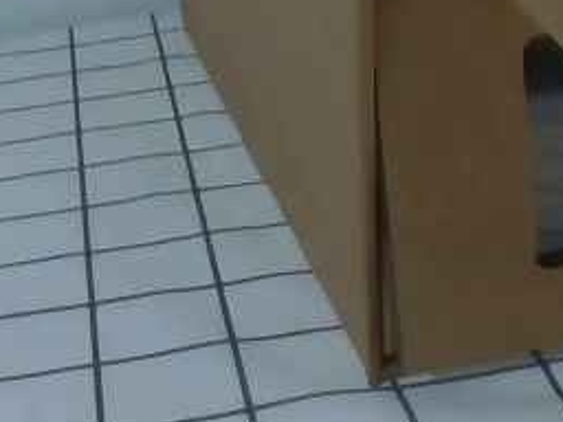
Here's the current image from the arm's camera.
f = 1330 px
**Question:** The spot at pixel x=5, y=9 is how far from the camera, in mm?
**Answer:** 732 mm

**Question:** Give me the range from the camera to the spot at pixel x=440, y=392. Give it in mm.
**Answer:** 431 mm

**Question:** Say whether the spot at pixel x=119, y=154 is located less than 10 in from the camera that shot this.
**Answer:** nope

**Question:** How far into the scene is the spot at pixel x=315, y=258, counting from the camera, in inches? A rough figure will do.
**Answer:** 19 in

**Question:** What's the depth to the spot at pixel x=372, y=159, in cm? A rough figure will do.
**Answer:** 39 cm

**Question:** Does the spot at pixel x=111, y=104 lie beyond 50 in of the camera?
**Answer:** nope

